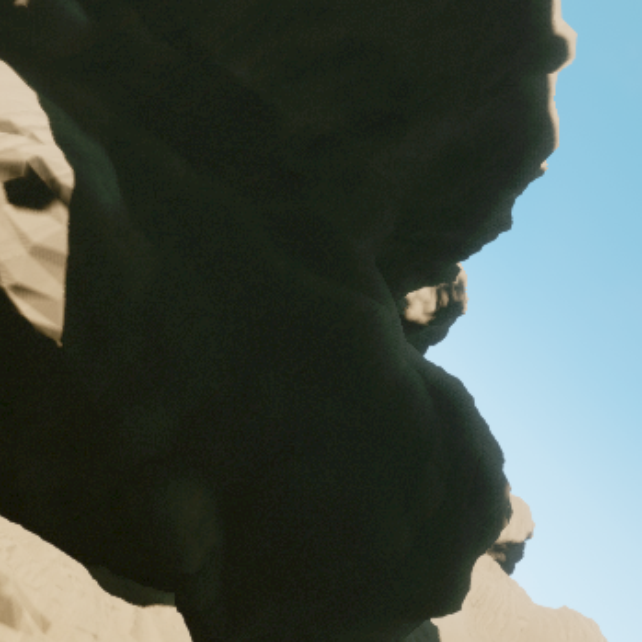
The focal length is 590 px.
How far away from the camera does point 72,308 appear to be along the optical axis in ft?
65.9

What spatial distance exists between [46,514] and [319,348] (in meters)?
14.6

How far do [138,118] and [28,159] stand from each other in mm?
8915

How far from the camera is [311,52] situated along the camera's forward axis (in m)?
29.0

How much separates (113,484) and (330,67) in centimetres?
2135

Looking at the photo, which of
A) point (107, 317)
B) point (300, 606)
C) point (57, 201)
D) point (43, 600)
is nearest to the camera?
point (43, 600)

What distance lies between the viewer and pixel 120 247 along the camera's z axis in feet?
72.7

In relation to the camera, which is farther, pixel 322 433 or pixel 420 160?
pixel 420 160

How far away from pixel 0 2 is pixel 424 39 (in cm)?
1766

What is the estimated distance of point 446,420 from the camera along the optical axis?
1432 inches

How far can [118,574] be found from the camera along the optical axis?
2262cm

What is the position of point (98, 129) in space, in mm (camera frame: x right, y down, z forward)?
(-8650, -7430, 24165)

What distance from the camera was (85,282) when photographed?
2057cm

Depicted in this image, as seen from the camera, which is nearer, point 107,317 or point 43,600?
point 43,600

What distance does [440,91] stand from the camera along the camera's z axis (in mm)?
30666

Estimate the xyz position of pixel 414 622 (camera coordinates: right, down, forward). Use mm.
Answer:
(5056, 16173, 30356)

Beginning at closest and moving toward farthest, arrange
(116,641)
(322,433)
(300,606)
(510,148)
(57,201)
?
(116,641) → (57,201) → (300,606) → (322,433) → (510,148)

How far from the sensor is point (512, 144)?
39275mm

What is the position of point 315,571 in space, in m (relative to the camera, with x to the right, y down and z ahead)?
(-0.21, 11.51, 26.42)

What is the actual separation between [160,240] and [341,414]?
44.2ft

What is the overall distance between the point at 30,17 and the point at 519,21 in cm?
2366

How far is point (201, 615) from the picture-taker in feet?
78.1
